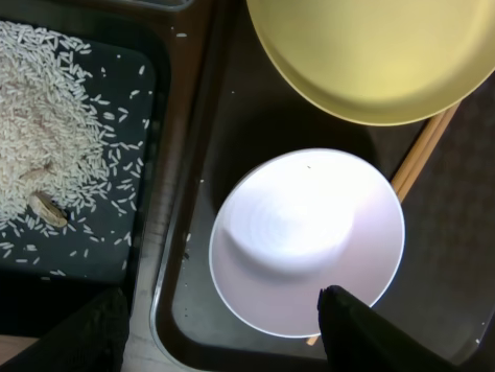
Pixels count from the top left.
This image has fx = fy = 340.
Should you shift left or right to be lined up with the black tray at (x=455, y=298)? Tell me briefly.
Hmm, right.
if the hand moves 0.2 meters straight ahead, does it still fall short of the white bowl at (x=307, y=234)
no
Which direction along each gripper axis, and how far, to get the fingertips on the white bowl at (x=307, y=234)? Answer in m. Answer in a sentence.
The TCP reaches the white bowl at (x=307, y=234) after a tool-frame translation of 0.063 meters to the right, 0.068 meters down and 0.134 meters forward.
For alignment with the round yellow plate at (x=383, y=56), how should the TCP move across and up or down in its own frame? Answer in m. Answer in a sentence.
Move the gripper 0.109 meters to the right and 0.050 meters up.
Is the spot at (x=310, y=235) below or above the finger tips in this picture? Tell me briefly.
The spot at (x=310, y=235) appears above the finger tips in the picture.
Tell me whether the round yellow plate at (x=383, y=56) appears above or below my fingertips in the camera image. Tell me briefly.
In the camera image, the round yellow plate at (x=383, y=56) is above the fingertips.
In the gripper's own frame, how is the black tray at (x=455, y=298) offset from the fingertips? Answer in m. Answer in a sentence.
In the end effector's own frame, reaching the black tray at (x=455, y=298) takes a move of 0.194 meters to the right, 0.134 meters down and 0.137 meters forward.
